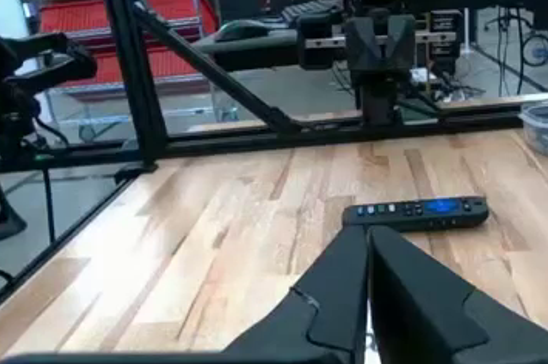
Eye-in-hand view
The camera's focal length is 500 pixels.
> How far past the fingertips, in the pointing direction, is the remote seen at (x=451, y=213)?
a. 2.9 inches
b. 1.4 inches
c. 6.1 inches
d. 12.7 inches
d. 12.7 inches
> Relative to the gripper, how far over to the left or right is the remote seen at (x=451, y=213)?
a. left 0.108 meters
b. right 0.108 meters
b. right 0.108 meters
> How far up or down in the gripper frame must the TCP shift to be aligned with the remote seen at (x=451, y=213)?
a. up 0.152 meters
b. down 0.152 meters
b. down 0.152 meters
